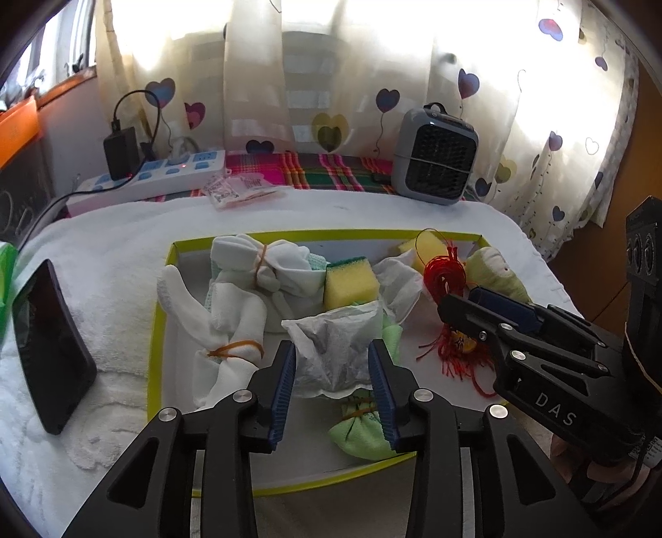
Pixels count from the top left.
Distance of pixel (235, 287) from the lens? 12.9 centimeters
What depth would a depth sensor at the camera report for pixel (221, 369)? 10.1 centimeters
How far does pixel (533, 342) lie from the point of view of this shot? 9.0 centimeters
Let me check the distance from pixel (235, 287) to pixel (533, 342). 15.4 centimeters
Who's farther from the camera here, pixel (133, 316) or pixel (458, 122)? Pixel (458, 122)
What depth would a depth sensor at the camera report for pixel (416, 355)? 16.0 centimeters
